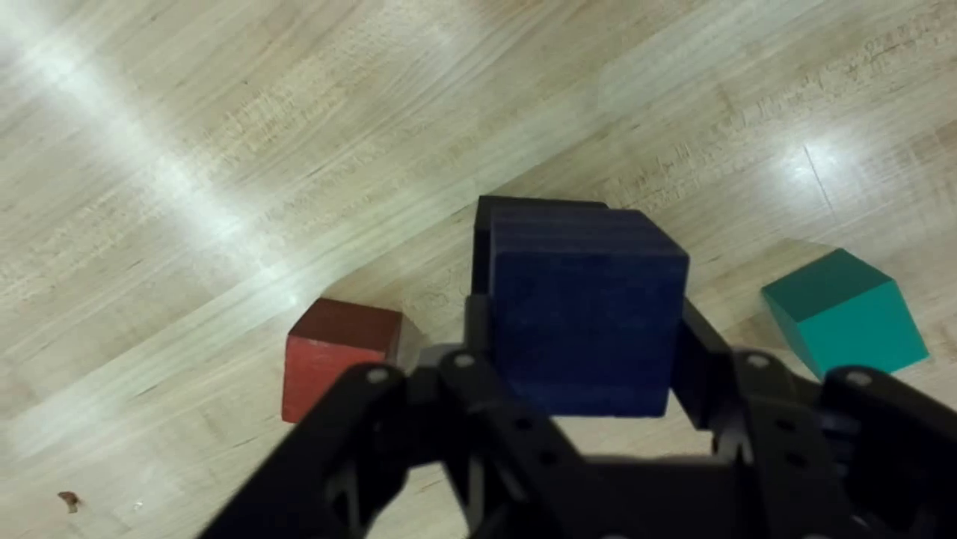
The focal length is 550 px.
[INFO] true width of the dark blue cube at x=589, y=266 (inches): 2.0
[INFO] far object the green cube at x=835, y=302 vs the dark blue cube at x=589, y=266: green cube
